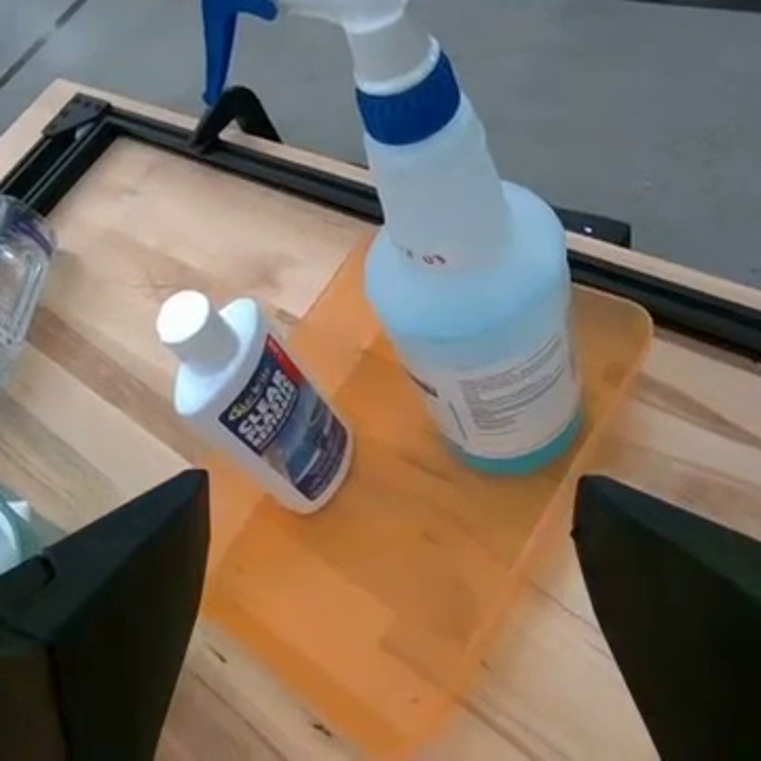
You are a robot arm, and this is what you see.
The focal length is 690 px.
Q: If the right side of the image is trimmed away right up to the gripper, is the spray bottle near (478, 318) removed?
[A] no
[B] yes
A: B
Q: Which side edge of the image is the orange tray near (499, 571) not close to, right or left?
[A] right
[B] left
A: B
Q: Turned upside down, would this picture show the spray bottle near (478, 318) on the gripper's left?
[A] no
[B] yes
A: B
